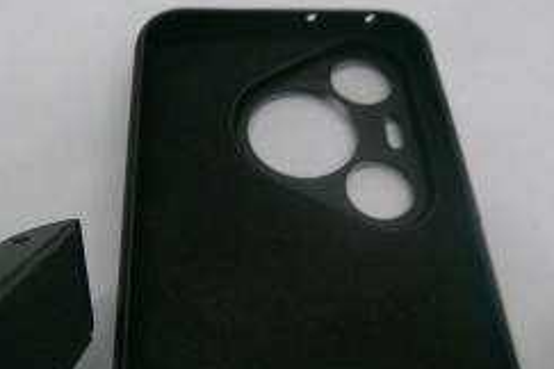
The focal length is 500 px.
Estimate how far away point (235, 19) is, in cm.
14.1
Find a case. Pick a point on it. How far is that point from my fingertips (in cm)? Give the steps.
Where the fingertips would meet: at (324, 239), depth ≈ 11.2 cm
Case: at (299, 333), depth ≈ 10.8 cm
Ahead = object depth - fingertip depth = 10.8 - 11.2 = -0.4 cm
Right of the fingertips ≈ -0.6 cm
Down from the fingertips ≈ 2.0 cm
Distance = √(ahead² + right² + down²) = √((-0.4)² + (-0.6)² + 2.0²) = 2.1 cm
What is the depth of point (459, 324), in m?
0.111
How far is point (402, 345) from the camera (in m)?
0.108
